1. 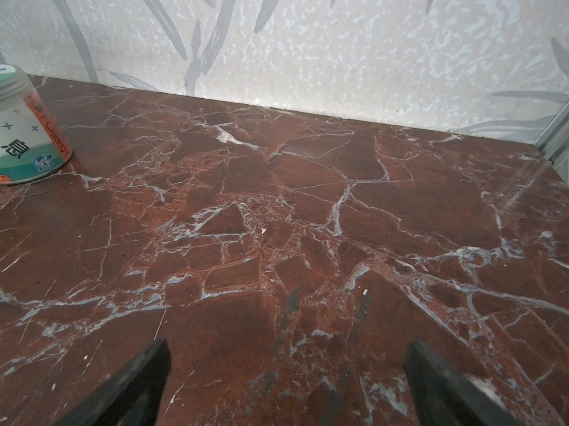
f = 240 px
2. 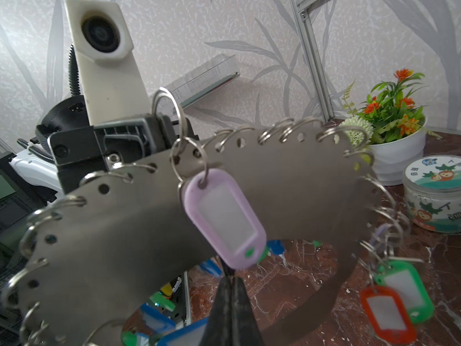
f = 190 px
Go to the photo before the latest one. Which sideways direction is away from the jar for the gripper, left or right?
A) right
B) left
A
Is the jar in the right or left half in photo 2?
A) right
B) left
A
